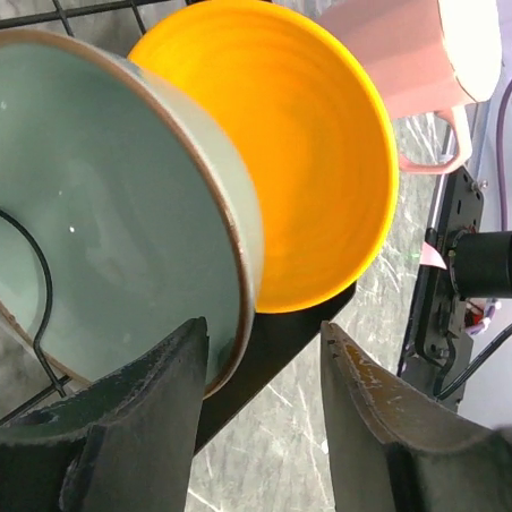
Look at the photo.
Sideways, where's the pale green bowl at (73, 141) compared to the fingertips (cm)? Round it. Spell it out.
six centimetres to the left
Along the viewing direction, how far away is the pink mug (cm)? Round it. Spell it out.
twenty-five centimetres
How far to the left or right of where the gripper is pointing is the pink mug (cm)? Round it. Spell it out.
eight centimetres to the right
Measure how far the orange-yellow bowl at (272, 76) is from the gripper's fingertips. (Unit: cm) Round it. Spell it out.
ten centimetres
find the forward offset of the pale green bowl at (73, 141) from the fingertips along the gripper's axis
(Unit: cm) Round it. Spell it out.
five centimetres
